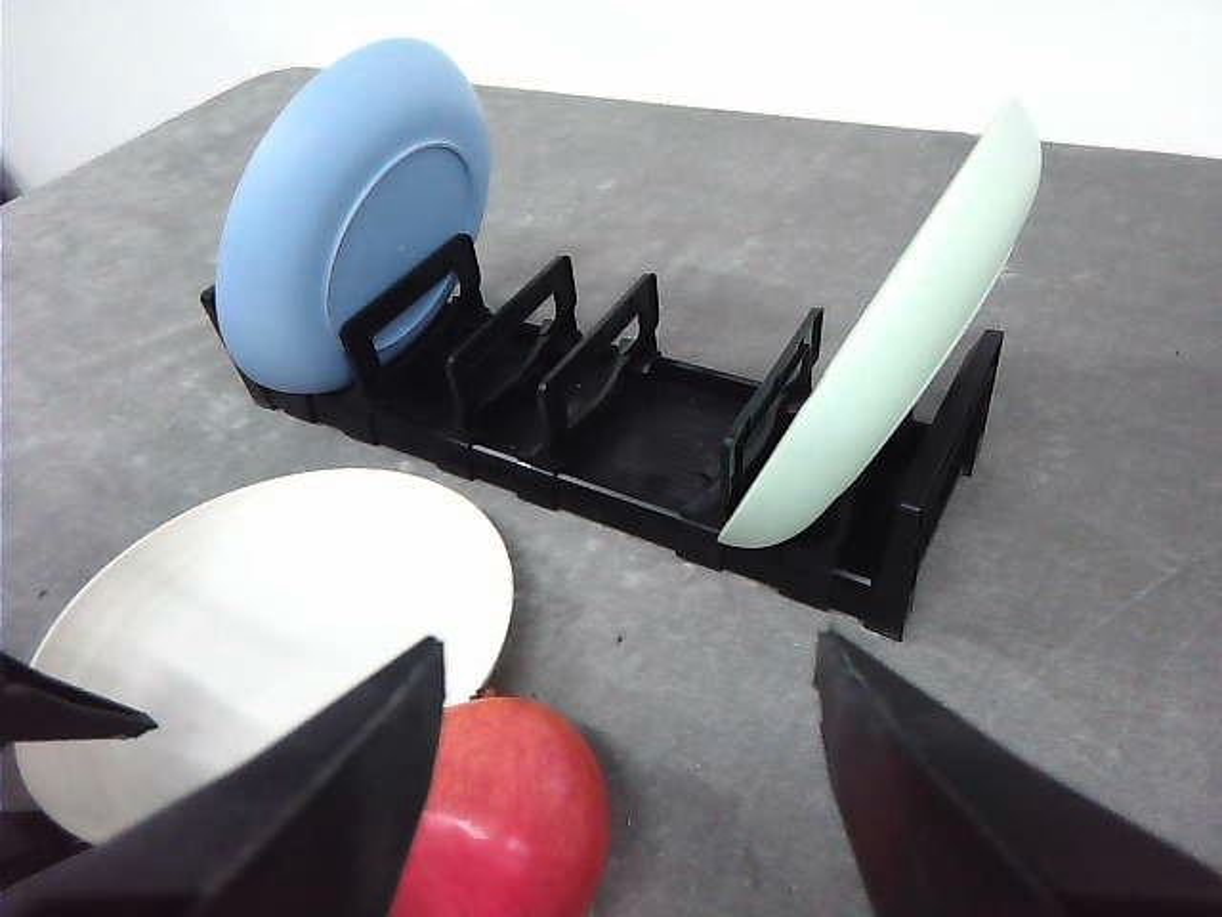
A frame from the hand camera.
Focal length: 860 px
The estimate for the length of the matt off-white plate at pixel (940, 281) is 16.2 centimeters.
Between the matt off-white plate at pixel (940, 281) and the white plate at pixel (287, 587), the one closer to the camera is the matt off-white plate.
